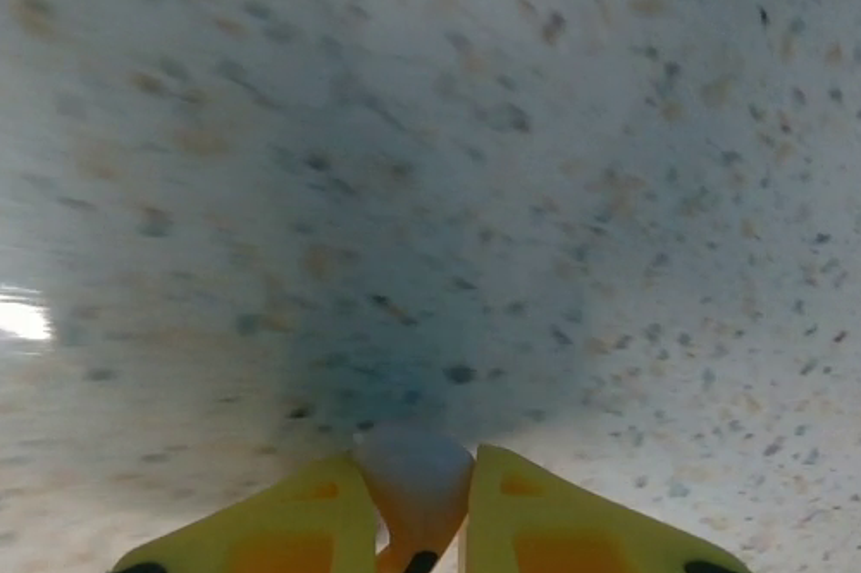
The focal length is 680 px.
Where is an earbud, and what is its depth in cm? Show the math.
Pixel: (410, 487)
Edges: (407, 427), (436, 563)
Size in pixels = sqrt((436 - 407)**2 + (563 - 427)**2) = 139 px
Physical size ~ 1.8 cm
Distance from the camera = focal length * physical size / size in pixels = 680 * 1.8 / 139 = 8.8 cm
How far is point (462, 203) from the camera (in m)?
0.086
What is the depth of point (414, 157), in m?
0.083
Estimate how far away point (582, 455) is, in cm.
10.7
